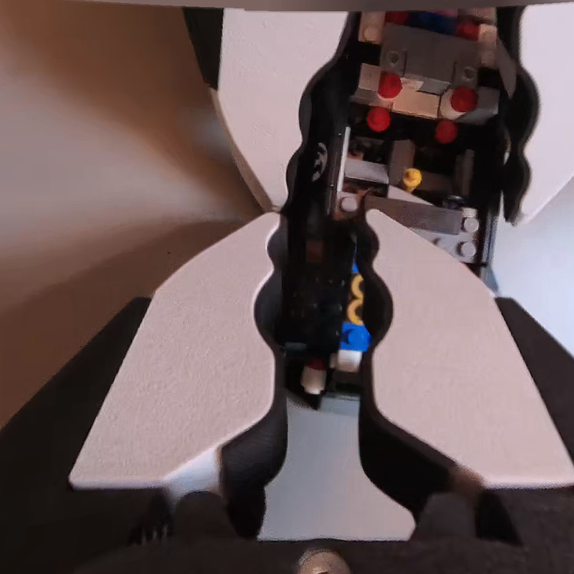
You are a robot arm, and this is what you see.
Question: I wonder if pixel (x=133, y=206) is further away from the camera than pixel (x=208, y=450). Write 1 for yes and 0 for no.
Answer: 1

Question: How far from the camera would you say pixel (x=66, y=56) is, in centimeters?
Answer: approx. 16.4 cm

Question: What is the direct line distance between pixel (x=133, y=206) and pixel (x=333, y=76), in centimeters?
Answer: approx. 8.1 cm

